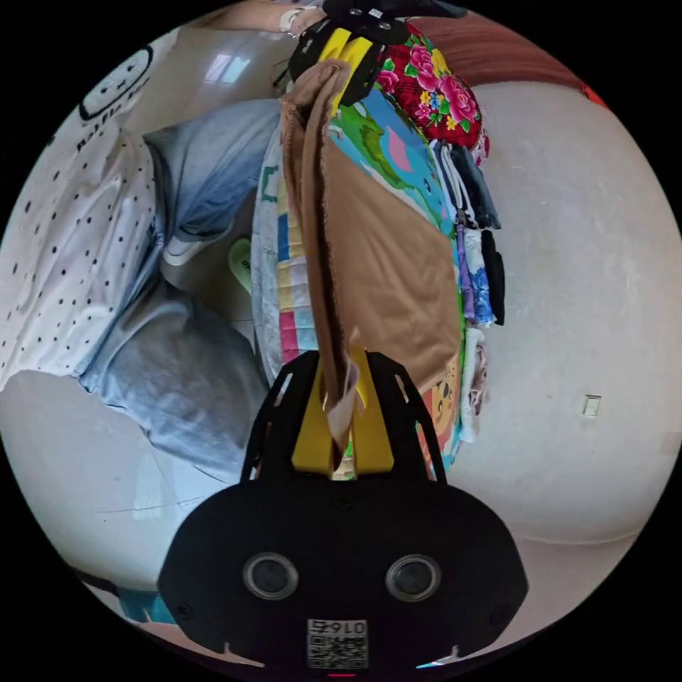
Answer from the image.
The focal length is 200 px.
### Please estimate how far pixel x=244, y=379 lies from pixel x=235, y=305. In centimetres, please. Digits only.
50.6

### Depth to pixel x=235, y=305, please. In centimetres, please. Digits only.
72.3

### Estimate the camera's range to pixel x=282, y=224. In centimetres, please. Digits only.
26.7

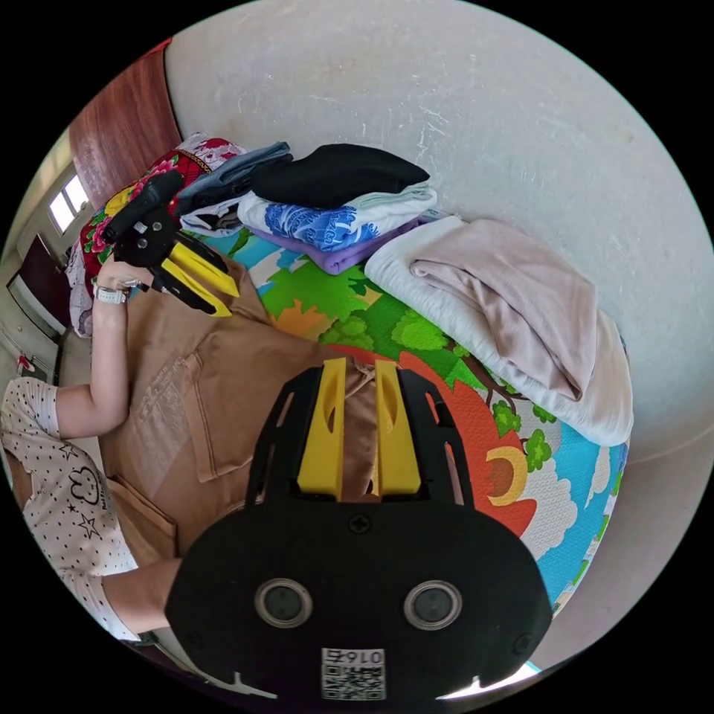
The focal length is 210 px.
### Please estimate how far pixel x=545, y=353 lies from pixel x=512, y=215. In centimetres, please. Digits only.
42.0

### Depth to pixel x=509, y=519, please. In centimetres, please. Digits only.
17.8

### Estimate the camera's range to pixel x=403, y=257. In centimetres, please. Digits only.
31.2

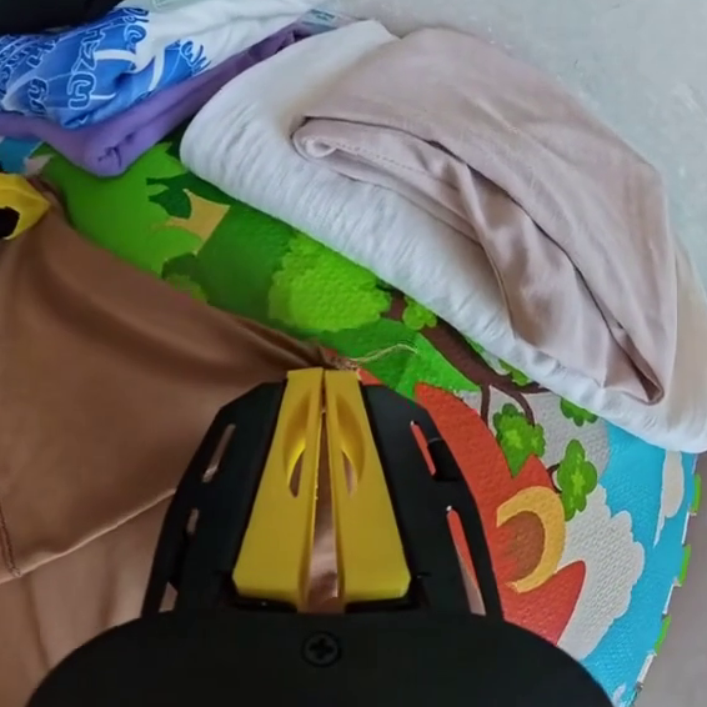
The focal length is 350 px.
### Please estimate how far pixel x=165, y=300 lies from pixel x=586, y=587. In centimetres, please. Digits only.
38.5

### Depth to pixel x=86, y=99, please. In centimetres, please. Digits only.
13.2

### Estimate the camera's range to pixel x=266, y=114. In centimetres, please. Digits only.
20.3

